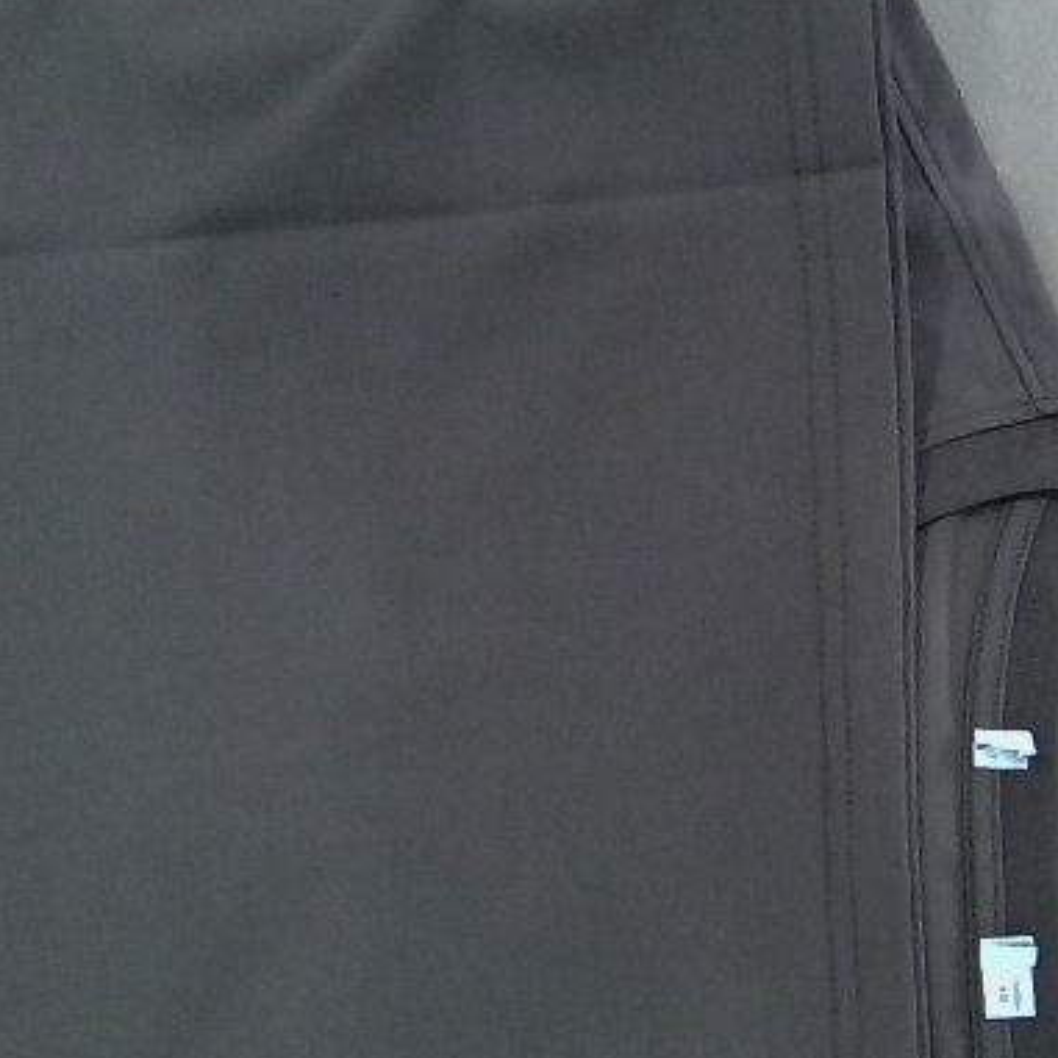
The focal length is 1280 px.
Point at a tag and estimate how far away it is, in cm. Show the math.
Location: (1003, 956)
Endpoints: (1009, 937), (1009, 1017)
Size in pixels = 1017 - 937 = 80 px
Physical size ≈ 1.9 cm
Depth = focal length × physical size / size in pixels = 1280 × 1.9 / 80 = 30.4 cm
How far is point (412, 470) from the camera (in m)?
0.320
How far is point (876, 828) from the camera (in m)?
0.305
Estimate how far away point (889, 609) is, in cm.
30.3
